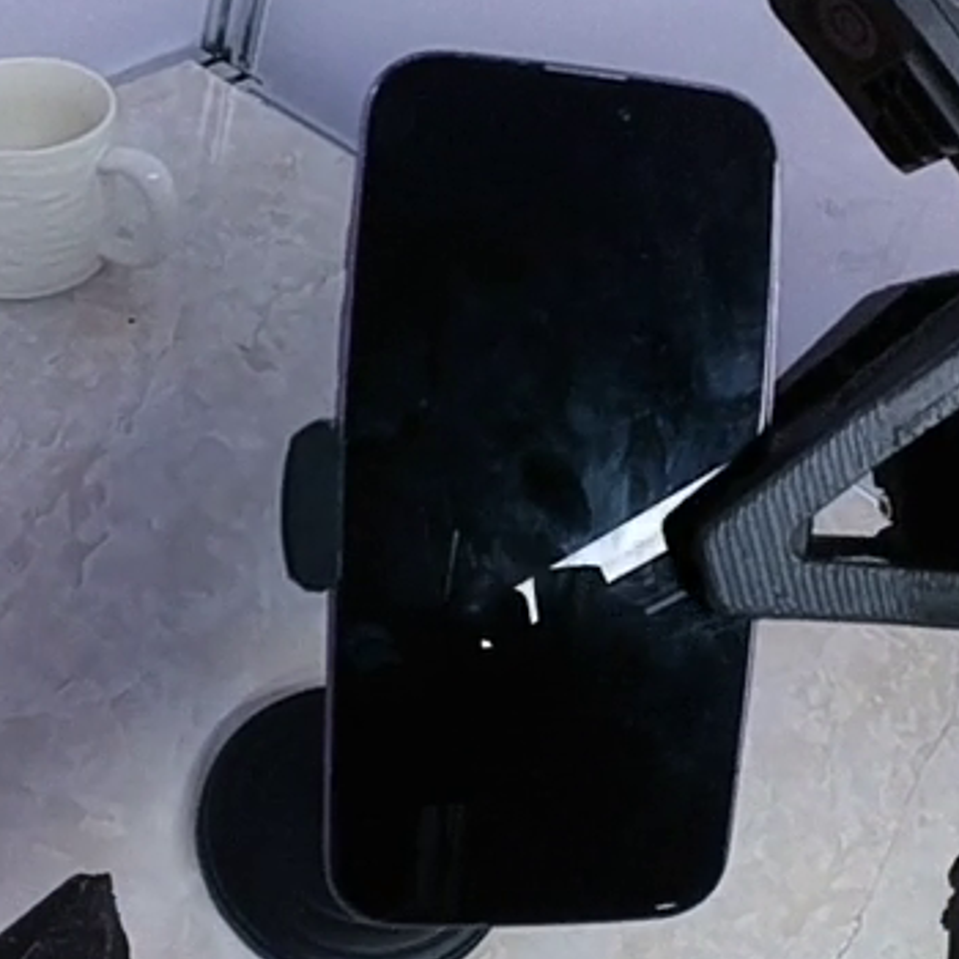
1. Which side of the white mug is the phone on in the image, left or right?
right
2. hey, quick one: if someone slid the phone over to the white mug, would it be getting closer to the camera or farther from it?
farther
